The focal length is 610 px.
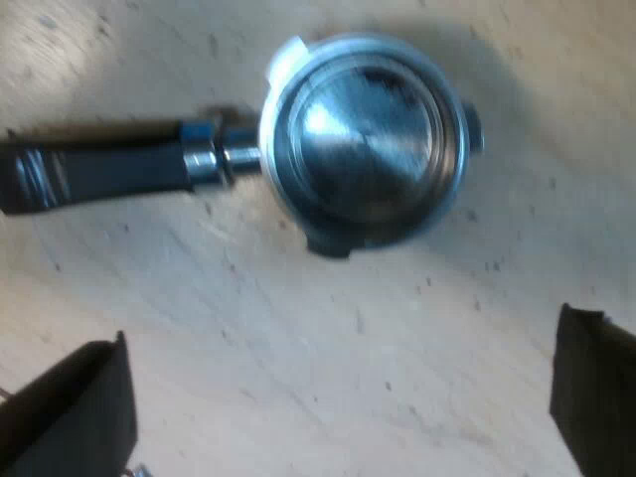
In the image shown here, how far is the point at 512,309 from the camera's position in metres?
0.220

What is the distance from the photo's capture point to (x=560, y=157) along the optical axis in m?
0.202

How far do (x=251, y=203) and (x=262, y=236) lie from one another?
1.3cm

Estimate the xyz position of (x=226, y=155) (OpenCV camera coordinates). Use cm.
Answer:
(-3.3, -3.1, 19.9)

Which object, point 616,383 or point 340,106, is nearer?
point 616,383

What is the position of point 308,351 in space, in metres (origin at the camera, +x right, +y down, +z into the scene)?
(-0.007, 0.040, 0.239)

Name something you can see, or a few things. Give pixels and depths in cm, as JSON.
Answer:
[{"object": "handle", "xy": [99, 170], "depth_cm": 20.7}, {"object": "basket", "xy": [364, 140], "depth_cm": 19.0}]

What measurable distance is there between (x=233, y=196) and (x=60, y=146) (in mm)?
61

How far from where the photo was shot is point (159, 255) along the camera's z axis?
0.237 meters

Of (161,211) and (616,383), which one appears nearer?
(616,383)

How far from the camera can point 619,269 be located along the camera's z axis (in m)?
0.210

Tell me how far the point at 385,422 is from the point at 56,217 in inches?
6.01

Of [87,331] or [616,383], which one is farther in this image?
[87,331]

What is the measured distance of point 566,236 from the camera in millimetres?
210

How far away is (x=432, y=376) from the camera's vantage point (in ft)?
0.765

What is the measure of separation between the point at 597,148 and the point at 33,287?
0.722 ft

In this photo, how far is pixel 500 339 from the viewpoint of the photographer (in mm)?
224

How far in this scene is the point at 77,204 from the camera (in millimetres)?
216
